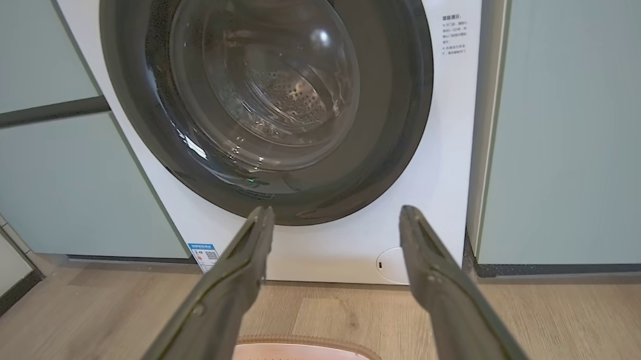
Estimate the depth separation of the spot at pixel 88,247 relative to the spot at pixel 418,105.
about 46.0 centimetres

Depth reading at the spot at pixel 223,275?
about 8.2 centimetres

need distance the spot at pixel 88,247 to the spot at pixel 417,347
about 87.2 centimetres

How far apart, point to point, are the spot at pixel 620,257 and the spot at pixel 546,319?
about 18.1 centimetres

Guess how far the spot at pixel 620,257 is from the lens.
about 55.3 centimetres

So how far is the spot at pixel 223,275 from the spot at pixel 418,105?
about 38.3 centimetres

Along the viewing direction, how far away is the spot at pixel 553,172?
about 48.3 centimetres

